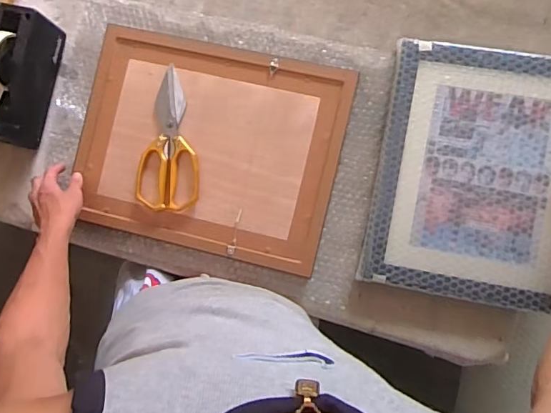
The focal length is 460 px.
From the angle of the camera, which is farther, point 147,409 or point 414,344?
point 414,344

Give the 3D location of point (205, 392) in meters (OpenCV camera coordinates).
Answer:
(-0.041, 0.109, 0.266)

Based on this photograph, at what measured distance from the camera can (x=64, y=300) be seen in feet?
1.742

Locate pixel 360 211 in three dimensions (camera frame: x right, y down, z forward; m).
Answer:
(0.129, 0.007, 0.715)

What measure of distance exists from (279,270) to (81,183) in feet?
1.127

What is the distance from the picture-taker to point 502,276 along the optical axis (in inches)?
26.81

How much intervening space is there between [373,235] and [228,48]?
374mm

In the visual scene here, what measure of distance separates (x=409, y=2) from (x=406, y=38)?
0.204ft

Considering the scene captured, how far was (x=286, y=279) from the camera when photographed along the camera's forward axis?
0.713 m

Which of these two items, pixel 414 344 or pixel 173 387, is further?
pixel 414 344

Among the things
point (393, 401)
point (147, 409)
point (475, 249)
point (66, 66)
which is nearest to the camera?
point (147, 409)

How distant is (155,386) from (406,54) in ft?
1.992

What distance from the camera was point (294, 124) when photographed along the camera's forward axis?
71.1 centimetres

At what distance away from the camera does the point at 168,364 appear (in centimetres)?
28.9

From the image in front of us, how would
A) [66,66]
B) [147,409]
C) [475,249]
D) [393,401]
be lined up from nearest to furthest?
[147,409], [393,401], [475,249], [66,66]

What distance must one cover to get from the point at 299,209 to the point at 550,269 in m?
0.364

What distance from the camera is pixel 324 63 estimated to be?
728mm

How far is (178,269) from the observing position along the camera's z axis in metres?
0.738

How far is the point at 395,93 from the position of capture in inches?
27.66

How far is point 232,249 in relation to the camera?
71.0 cm

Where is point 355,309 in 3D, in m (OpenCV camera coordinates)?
(0.121, 0.156, 0.708)

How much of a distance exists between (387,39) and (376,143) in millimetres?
162
